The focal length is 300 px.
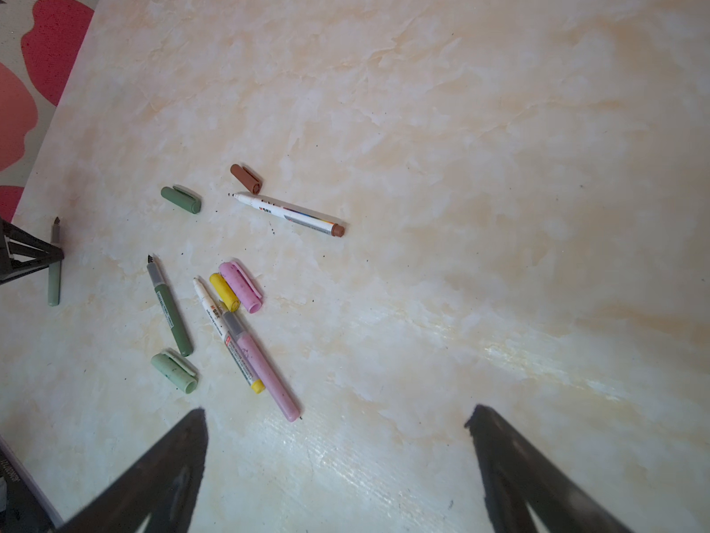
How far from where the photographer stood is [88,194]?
15.60 inches

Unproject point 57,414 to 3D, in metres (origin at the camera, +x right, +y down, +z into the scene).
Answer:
(-0.358, 0.166, 0.345)

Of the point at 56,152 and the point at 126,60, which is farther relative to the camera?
the point at 56,152

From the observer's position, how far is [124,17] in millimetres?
441

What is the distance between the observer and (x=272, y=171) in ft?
0.958

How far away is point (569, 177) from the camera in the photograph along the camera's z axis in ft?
0.676

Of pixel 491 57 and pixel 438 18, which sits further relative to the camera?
pixel 438 18

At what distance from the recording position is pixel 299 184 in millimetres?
279

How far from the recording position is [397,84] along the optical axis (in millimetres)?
260

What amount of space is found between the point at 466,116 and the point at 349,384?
0.711 feet

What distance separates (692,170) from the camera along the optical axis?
0.186 m

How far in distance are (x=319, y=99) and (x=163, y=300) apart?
0.251 meters

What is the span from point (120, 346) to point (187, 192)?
0.181 m

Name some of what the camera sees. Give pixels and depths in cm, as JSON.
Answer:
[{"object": "sage green pen", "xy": [54, 286], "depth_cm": 38.0}]

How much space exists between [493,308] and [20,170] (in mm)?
771

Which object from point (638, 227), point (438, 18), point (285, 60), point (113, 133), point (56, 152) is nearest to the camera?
point (638, 227)

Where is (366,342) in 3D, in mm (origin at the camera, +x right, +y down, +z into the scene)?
(8, 55, 235)

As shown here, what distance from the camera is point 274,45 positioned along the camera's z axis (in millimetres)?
319
